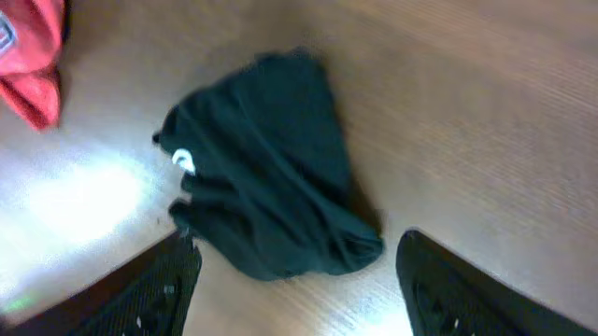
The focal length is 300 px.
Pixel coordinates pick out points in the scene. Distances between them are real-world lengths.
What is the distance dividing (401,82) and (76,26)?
362 mm

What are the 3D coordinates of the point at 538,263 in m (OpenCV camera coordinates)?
(0.193, 0.077, 0.239)

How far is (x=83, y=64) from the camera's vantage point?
0.345 metres

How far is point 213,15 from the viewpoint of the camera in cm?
29.4

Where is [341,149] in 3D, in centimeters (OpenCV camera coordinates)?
(3.6, -1.3, 23.9)

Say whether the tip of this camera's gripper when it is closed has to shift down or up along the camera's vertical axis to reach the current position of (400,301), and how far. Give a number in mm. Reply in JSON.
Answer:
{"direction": "down", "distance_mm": 88}

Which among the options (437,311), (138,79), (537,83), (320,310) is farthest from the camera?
(138,79)

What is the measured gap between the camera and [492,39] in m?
0.232

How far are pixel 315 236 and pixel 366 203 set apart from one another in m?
0.063

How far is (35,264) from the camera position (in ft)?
1.324

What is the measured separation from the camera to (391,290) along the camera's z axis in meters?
0.274

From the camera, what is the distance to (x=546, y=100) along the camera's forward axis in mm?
226

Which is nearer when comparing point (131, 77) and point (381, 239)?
point (381, 239)

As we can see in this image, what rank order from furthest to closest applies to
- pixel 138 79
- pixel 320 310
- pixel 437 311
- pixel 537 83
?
pixel 138 79
pixel 320 310
pixel 537 83
pixel 437 311

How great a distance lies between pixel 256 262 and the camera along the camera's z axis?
0.261 meters

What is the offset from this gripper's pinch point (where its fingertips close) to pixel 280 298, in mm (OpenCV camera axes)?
(-16, 98, 211)

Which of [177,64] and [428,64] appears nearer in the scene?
[428,64]

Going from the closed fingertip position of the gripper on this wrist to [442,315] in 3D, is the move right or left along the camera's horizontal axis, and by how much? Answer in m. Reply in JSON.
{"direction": "right", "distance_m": 0.038}

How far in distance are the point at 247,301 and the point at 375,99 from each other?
23.9cm

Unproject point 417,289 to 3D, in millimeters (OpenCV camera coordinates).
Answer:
(34, 35, 85)

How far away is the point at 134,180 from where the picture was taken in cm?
34.2

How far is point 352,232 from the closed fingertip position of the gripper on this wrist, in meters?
0.151

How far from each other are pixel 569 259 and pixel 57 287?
55.8cm

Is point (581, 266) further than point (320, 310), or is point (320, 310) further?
point (320, 310)

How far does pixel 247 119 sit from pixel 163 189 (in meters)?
0.156

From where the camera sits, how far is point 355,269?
0.254 meters

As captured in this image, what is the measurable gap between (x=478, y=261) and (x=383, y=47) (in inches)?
7.75
